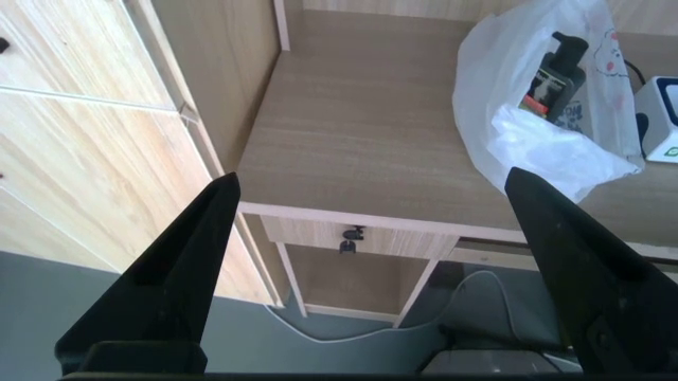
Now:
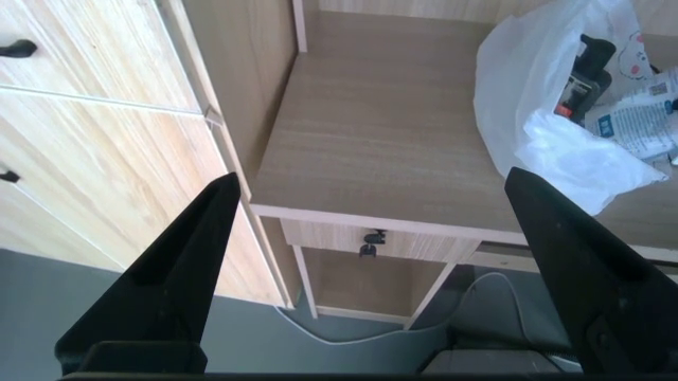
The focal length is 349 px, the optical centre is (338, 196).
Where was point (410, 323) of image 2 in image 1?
[399, 321]
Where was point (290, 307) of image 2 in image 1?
[280, 305]
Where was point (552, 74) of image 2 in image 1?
[522, 70]
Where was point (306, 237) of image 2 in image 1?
[288, 234]
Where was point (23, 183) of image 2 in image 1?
[6, 181]
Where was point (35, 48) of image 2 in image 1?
[7, 45]
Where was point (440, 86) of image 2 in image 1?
[421, 83]
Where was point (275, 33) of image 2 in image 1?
[256, 31]
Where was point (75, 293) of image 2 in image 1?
[65, 293]
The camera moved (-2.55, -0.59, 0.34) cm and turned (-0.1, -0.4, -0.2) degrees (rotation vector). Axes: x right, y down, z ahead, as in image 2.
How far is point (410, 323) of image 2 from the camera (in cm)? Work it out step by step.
Same point in image 1: (399, 321)
Lens distortion: small
With the camera's turn undone = (399, 321) rotated by (0.1, 0.4, 0.2) degrees = (401, 321)
Parallax in x = 401 − 410 = -9 px, too small to triangulate
Depth ≈ 93.0 cm
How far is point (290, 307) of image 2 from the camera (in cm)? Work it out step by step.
Same point in image 1: (280, 305)
Lens distortion: small
With the camera's turn undone = (280, 305) rotated by (0.1, 0.4, 0.2) degrees = (282, 304)
Parallax in x = 282 − 290 = -8 px, too small to triangulate
Depth ≈ 100.4 cm
